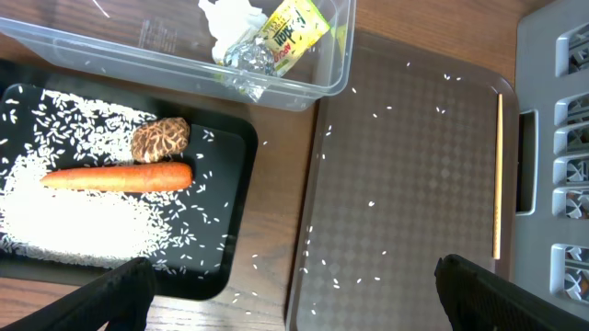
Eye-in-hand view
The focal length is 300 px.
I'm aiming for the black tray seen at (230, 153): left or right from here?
Pretty sure it's left.

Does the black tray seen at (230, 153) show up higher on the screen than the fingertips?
Yes.

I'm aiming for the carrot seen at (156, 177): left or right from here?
Pretty sure it's left.

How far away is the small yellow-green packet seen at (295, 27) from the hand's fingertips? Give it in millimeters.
304mm.

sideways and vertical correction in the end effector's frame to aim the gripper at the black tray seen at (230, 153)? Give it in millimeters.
Move the gripper 75mm left and 64mm down.

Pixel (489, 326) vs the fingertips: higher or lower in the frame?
Pixel (489, 326) is lower in the frame.

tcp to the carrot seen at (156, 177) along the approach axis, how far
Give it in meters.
About 0.193m.

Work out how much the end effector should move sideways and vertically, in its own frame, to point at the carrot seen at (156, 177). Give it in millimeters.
It's 141mm left and 71mm down.

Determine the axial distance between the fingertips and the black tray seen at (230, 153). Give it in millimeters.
About 241mm.

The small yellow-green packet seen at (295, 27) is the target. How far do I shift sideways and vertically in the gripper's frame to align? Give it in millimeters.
Move 1mm left and 65mm up.

